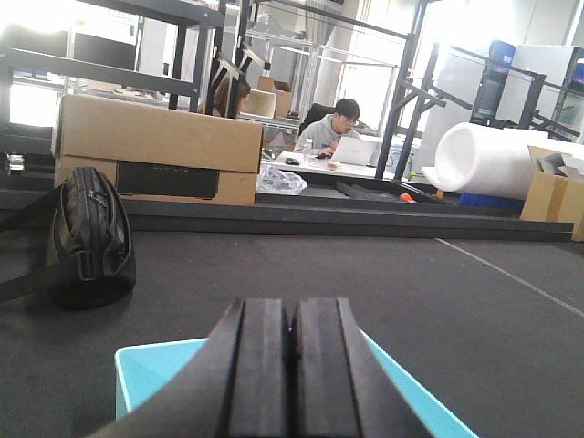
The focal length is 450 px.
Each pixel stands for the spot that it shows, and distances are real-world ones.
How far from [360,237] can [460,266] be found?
0.904ft

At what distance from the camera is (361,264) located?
109.4 centimetres

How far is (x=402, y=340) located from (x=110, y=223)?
53.3cm

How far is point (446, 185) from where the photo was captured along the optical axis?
2.16 m

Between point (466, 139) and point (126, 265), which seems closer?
point (126, 265)

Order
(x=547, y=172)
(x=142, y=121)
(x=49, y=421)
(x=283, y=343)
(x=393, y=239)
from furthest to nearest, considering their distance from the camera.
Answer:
(x=547, y=172)
(x=393, y=239)
(x=142, y=121)
(x=49, y=421)
(x=283, y=343)

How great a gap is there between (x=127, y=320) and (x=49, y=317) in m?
0.11

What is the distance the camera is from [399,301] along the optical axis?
3.053ft

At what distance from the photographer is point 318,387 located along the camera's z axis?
80 mm

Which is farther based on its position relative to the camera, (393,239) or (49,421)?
(393,239)

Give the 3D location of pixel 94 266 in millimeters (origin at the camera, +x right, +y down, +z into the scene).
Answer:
(-281, 102, 679)

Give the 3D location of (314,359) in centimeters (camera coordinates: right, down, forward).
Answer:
(0.6, 3.1, 8.7)

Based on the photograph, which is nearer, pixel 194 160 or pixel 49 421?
pixel 49 421

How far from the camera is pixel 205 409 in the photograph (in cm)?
7.4

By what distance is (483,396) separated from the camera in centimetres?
66.3

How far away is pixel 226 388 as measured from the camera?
80mm

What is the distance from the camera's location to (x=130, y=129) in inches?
40.84

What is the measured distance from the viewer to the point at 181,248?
3.261 feet

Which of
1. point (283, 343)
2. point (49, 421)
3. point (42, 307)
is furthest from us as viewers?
point (42, 307)

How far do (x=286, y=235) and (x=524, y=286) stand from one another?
2.037 ft

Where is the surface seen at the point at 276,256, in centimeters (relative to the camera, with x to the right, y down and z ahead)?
(-1.1, 13.3, 103.1)

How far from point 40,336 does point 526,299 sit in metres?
1.02

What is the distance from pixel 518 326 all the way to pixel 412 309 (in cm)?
22.7
